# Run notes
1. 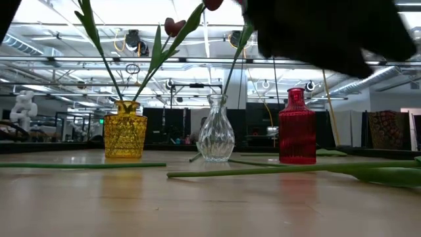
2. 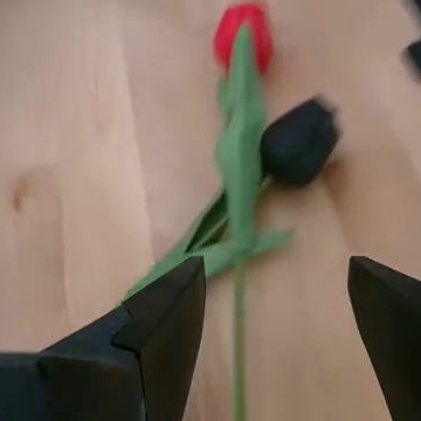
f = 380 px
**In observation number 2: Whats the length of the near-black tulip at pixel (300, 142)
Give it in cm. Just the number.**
4.5

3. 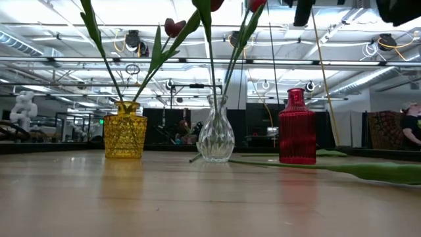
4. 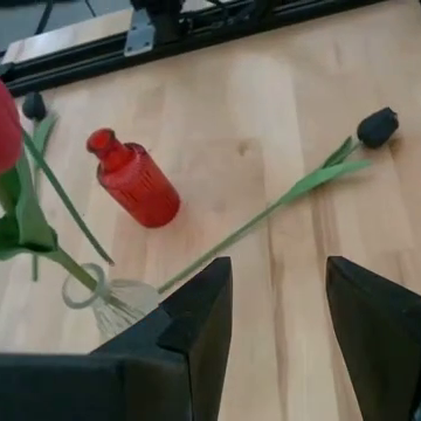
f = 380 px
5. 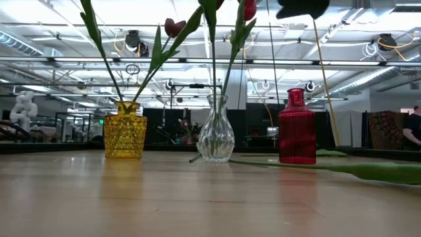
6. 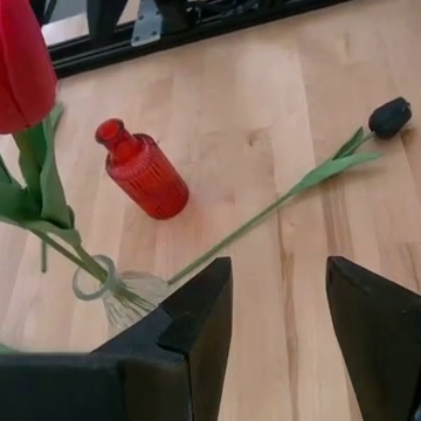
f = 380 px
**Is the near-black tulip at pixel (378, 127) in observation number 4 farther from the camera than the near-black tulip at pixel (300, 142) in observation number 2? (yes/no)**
yes

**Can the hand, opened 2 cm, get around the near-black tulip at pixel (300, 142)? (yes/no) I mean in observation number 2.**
no

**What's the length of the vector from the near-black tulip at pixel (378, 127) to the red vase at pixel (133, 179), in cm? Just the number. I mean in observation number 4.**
25.8

